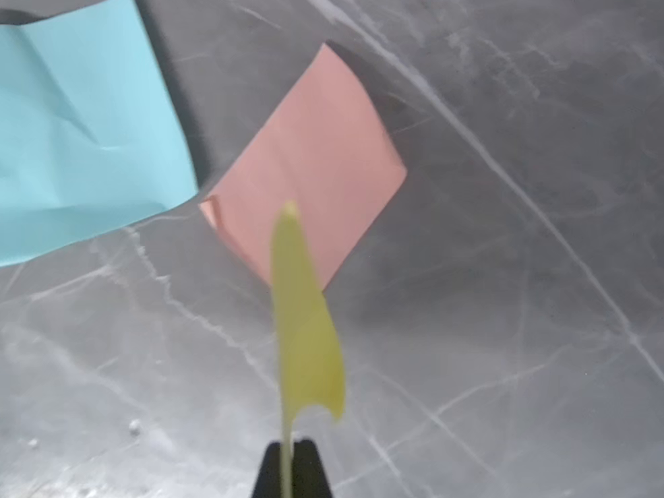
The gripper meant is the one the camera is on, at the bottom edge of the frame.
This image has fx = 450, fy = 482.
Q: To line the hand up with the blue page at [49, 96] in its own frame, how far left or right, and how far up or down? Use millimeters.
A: It's 83 millimeters left and 49 millimeters up in the gripper's frame.
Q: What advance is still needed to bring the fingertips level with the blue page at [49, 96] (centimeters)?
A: 10.0 centimeters forward.
